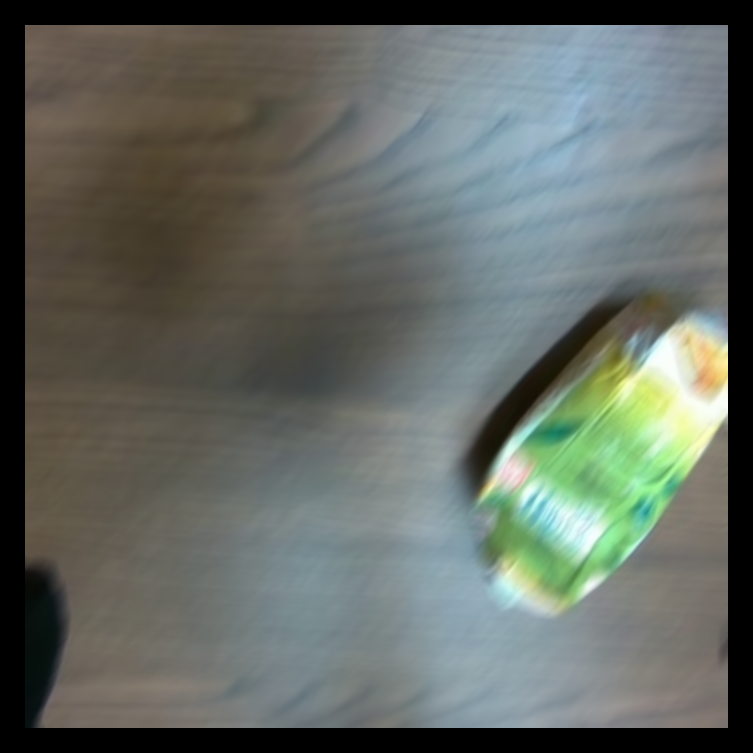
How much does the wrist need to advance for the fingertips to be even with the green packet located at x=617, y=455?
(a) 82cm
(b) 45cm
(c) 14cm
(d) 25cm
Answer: c
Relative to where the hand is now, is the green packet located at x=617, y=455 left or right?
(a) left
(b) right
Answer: b
